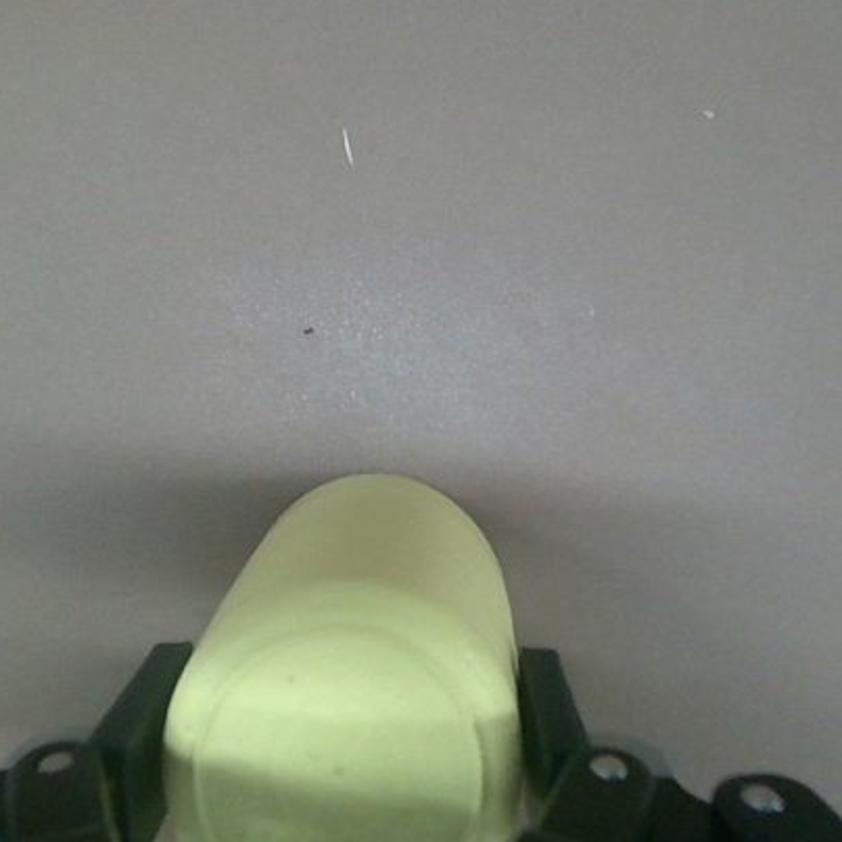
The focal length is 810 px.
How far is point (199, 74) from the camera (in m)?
0.21
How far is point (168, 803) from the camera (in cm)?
12.6
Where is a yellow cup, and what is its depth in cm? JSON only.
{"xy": [341, 734], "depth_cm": 12.1}
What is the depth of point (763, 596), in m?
0.21
